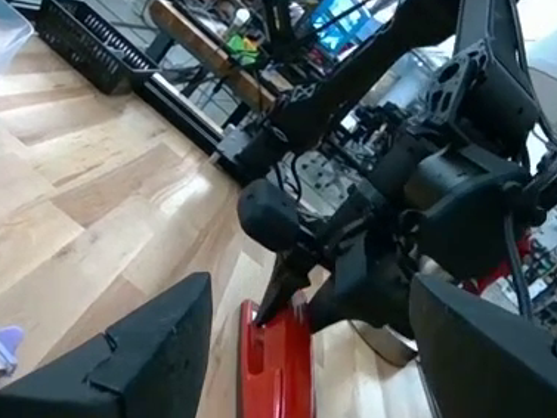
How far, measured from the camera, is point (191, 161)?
2.273 ft

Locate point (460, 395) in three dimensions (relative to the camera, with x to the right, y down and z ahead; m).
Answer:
(0.032, 0.032, 0.083)

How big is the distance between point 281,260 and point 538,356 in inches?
13.19

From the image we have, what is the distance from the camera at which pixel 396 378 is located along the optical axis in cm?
62.6

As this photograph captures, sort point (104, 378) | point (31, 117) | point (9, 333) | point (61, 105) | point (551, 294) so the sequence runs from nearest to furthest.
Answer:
point (104, 378) < point (9, 333) < point (31, 117) < point (61, 105) < point (551, 294)

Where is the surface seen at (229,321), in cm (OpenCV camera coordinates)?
(-4.6, 10.5, 44.6)

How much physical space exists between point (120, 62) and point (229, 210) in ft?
0.794

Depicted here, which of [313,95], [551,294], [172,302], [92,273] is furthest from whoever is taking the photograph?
[551,294]

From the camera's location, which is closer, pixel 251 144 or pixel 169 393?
pixel 169 393

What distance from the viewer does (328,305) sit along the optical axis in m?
0.412

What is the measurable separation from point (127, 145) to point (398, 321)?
390 millimetres

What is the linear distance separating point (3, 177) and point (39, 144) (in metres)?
0.082

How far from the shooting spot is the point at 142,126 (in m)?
0.657

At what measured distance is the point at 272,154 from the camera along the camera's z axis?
0.756 meters

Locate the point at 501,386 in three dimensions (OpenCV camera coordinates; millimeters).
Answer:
(33, 26, 71)

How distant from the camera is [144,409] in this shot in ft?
0.210

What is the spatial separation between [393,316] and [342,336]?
0.276 meters

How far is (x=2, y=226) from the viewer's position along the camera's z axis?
33.1 centimetres

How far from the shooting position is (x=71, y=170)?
1.475 ft

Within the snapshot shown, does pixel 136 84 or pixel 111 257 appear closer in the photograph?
pixel 111 257

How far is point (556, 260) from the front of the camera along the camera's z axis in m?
4.125

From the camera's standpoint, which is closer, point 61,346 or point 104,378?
point 104,378

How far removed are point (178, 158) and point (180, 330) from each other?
23.66 inches
